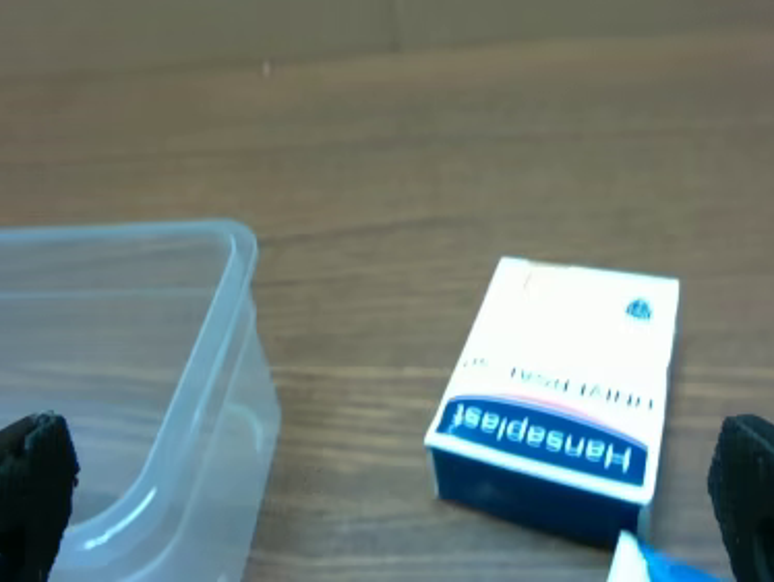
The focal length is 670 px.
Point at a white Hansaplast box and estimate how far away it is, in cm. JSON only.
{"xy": [547, 427], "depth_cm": 24.2}
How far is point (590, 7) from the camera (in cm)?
58.4
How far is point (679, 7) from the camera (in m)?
0.57
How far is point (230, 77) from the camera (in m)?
0.64
